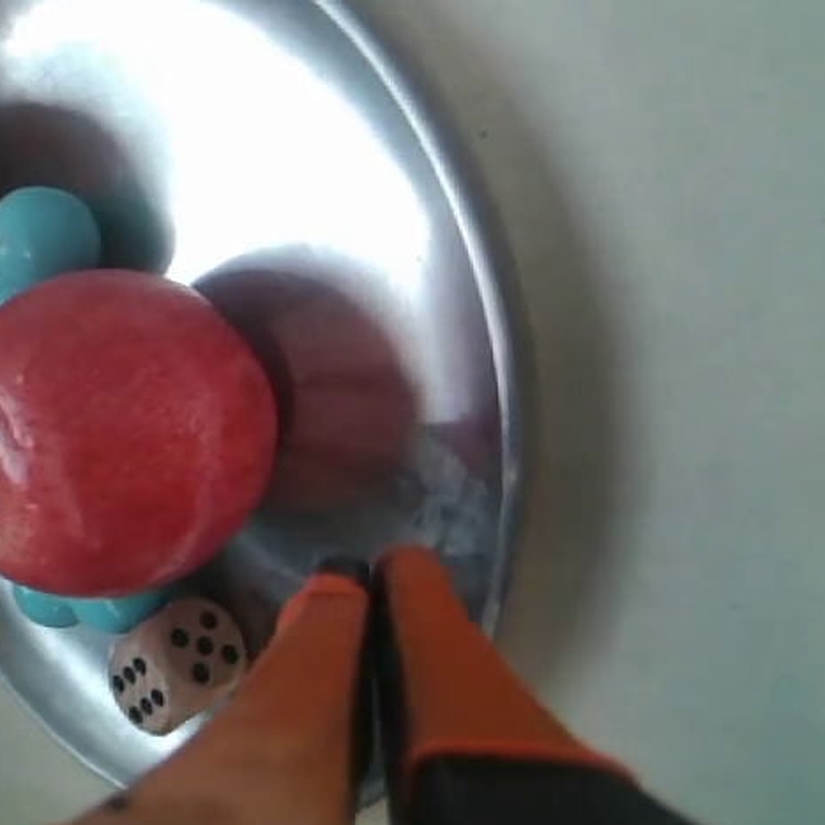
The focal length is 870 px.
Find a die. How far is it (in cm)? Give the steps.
Position in the image: (181, 661)
Endpoints: (118, 703), (236, 625)
Span in the image = √((236 - 118)² + (703 - 625)²) = 141 px
Real span ≈ 4.1 cm
Distance from the camera = focal length × real span / span in the image = 870 × 4.1 / 141 = 25.3 cm
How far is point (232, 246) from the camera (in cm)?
23.7
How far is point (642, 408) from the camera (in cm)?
18.5
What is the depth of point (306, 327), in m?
0.229
